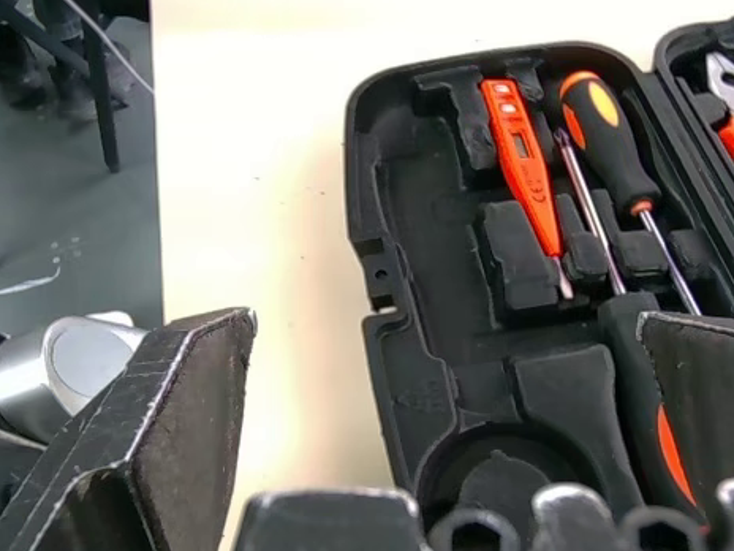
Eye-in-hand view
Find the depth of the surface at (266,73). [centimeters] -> 36.3 centimeters
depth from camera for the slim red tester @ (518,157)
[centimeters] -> 27.1 centimeters
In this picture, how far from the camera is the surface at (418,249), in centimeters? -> 26.9 centimeters
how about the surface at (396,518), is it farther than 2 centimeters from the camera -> Yes
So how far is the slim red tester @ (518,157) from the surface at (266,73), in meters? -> 0.164 meters
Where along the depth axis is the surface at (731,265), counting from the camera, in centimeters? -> 22.6 centimeters
